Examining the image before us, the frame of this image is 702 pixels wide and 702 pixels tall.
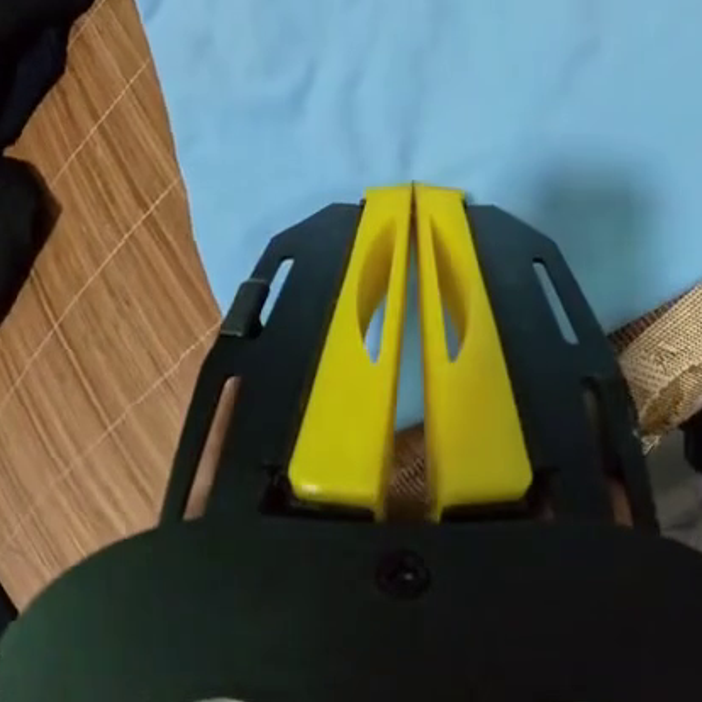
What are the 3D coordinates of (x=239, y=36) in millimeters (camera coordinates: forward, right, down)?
(178, -54, -135)

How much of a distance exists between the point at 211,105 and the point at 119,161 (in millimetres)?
79

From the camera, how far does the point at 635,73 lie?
5.17 inches

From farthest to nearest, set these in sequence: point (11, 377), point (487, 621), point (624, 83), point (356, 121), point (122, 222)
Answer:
point (11, 377), point (122, 222), point (356, 121), point (624, 83), point (487, 621)

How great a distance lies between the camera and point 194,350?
238mm

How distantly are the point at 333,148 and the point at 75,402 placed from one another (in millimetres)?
228

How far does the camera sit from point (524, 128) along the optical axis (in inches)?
5.93

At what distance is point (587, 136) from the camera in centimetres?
14.4

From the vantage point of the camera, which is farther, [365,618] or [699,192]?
[699,192]

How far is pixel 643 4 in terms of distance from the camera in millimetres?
122

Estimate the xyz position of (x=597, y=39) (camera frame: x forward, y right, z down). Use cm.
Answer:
(13.2, 9.1, -10.9)

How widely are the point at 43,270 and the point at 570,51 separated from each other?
31.7 centimetres

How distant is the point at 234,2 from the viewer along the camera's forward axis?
174 mm

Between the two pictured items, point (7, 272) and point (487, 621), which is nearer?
point (487, 621)

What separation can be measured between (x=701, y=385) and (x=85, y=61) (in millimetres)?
371

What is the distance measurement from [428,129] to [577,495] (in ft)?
0.468

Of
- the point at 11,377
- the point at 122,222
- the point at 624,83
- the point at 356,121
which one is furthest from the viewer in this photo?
the point at 11,377

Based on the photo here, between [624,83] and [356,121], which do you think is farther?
[356,121]

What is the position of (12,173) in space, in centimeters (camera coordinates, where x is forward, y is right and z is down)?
(24.5, -21.6, -9.3)

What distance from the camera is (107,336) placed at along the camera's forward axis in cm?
25.9

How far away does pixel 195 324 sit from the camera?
0.235 meters

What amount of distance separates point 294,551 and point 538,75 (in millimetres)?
167

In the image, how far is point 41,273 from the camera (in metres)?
0.274
